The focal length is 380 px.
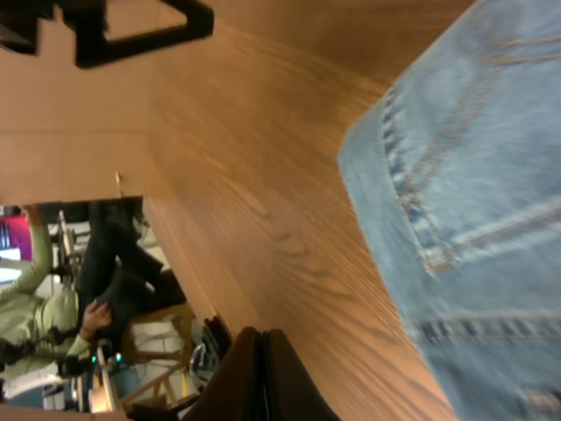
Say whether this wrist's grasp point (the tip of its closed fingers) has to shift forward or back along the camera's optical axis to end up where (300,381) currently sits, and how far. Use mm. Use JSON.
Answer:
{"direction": "back", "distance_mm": 30}

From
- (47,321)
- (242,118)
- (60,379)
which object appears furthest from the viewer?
(47,321)

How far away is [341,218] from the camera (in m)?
0.309

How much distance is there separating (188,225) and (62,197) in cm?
32.2

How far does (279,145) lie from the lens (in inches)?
14.71

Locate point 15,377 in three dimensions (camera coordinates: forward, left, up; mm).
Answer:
(1473, 1074, -676)

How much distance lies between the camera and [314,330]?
1.137 ft

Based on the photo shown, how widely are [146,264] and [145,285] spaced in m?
0.230

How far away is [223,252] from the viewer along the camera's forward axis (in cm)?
49.7

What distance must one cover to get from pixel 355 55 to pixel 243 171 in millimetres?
195

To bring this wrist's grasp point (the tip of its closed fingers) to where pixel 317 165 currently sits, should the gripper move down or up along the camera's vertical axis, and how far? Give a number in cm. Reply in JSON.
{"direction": "up", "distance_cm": 7.3}

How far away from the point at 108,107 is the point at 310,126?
0.532 m

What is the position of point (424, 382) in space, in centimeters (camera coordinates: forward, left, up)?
(25.4, -9.5, -11.4)

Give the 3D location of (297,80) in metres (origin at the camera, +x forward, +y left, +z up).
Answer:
(0.344, -0.015, 0.118)

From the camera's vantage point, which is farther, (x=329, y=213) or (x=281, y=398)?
(x=329, y=213)

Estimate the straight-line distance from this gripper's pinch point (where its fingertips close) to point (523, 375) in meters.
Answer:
0.127

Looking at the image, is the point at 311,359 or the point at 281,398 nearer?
the point at 281,398

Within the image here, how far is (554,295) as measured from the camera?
0.142 meters

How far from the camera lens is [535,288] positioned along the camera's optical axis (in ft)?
0.479

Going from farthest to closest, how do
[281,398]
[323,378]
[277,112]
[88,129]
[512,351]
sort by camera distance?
[88,129], [277,112], [323,378], [512,351], [281,398]

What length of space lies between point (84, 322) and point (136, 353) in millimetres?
283

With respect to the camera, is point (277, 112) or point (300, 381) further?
point (277, 112)

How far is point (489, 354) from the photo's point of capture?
16.8cm

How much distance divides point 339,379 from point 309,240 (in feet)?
0.395

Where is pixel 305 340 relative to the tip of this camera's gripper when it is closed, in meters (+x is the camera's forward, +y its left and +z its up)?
(0.265, -0.029, -0.088)

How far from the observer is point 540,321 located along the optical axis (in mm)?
148

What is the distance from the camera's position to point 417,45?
242 millimetres
